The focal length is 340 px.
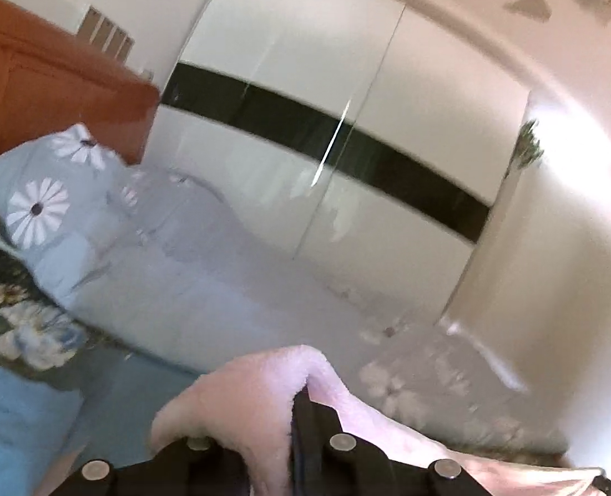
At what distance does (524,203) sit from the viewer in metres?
2.932

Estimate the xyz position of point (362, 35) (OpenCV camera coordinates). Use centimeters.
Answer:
(36.9, -126.1, 171.1)

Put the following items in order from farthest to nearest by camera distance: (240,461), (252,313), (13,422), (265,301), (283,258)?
(283,258), (265,301), (252,313), (13,422), (240,461)

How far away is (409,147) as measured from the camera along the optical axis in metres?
1.871

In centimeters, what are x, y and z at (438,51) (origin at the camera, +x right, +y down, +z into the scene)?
(85.5, -123.4, 175.2)

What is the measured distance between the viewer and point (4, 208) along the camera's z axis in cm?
47.7

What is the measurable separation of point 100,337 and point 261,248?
3.507ft

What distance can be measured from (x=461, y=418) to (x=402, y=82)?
1.752 meters

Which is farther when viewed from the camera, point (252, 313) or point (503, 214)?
point (503, 214)

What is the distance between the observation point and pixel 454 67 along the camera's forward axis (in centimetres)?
177.7

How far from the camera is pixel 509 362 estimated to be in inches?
93.27

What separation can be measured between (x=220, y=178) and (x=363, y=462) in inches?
73.09

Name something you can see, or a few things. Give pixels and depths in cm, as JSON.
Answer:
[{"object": "white wardrobe", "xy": [344, 117], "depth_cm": 181.2}, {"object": "fluffy pink garment", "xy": [261, 394], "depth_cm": 8.8}, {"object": "pale blue flowered pillow", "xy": [50, 206], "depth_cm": 55.5}]

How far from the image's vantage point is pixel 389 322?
1415 millimetres

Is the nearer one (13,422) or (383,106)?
(13,422)

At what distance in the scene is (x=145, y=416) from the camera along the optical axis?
1.457ft

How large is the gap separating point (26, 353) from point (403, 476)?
24.05 inches

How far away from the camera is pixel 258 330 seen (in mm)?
791
